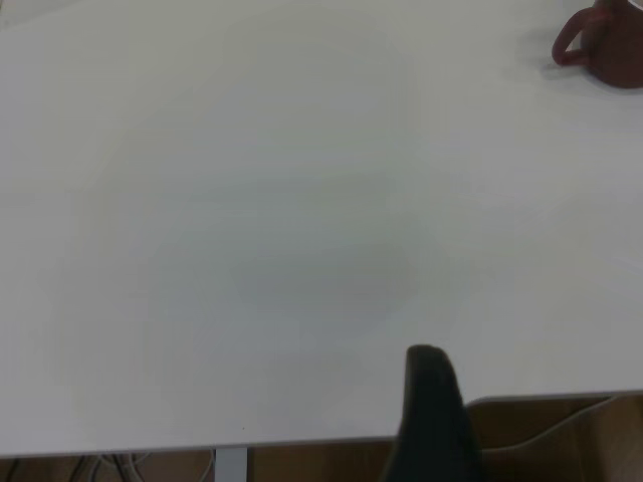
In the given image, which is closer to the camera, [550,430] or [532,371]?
[532,371]

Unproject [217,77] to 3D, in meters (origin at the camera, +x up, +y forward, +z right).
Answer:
(0.168, 0.606, -0.109)

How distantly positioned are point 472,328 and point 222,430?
208 mm

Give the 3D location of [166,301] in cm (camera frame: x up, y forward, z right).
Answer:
(-4.4, 51.1, -13.4)

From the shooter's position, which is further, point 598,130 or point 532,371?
point 598,130

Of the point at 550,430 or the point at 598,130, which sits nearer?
the point at 598,130

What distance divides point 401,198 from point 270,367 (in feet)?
0.61

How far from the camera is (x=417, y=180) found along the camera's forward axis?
54.7cm

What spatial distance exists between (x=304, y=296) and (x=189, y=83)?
252 mm

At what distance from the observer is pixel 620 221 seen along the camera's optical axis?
520 millimetres

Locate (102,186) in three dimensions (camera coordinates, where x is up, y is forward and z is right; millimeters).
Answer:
(56, 561, -204)

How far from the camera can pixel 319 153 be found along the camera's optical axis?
56.4 cm

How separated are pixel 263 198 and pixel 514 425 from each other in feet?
3.36

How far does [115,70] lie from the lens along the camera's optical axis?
616 mm

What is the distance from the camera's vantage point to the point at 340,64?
0.60 meters

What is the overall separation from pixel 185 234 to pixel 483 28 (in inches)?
13.98

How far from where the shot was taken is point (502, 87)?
583 mm

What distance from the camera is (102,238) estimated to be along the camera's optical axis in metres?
0.54

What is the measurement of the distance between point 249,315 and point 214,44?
0.959 ft

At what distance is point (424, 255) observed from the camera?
51.6 cm

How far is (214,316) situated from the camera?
1.652 feet

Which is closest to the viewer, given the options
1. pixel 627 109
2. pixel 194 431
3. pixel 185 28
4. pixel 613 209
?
pixel 194 431

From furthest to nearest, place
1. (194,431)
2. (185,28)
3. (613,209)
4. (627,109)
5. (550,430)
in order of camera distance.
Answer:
1. (550,430)
2. (185,28)
3. (627,109)
4. (613,209)
5. (194,431)
